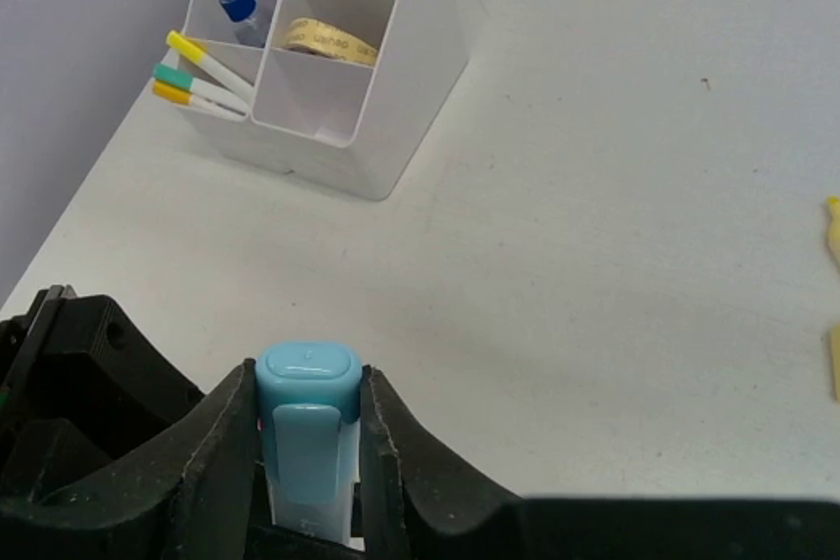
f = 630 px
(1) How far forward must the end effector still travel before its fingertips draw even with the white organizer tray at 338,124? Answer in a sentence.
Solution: Depth-wise, along the approach, the white organizer tray at 338,124 lies in front of the fingers by 33.5 cm.
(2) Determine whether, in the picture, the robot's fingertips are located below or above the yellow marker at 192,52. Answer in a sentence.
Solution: In the picture, the robot's fingertips are below the yellow marker at 192,52.
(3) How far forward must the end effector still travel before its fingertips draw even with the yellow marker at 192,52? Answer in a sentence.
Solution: Depth-wise, along the approach, the yellow marker at 192,52 lies in front of the fingers by 38.1 cm.
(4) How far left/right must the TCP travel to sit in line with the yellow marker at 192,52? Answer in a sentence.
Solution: The lateral move that lines the hand up with the yellow marker at 192,52 is 10.8 cm left.
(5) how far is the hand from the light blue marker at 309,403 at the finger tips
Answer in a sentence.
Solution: The straight-line distance between the gripper tips and the light blue marker at 309,403 is 1.4 cm.
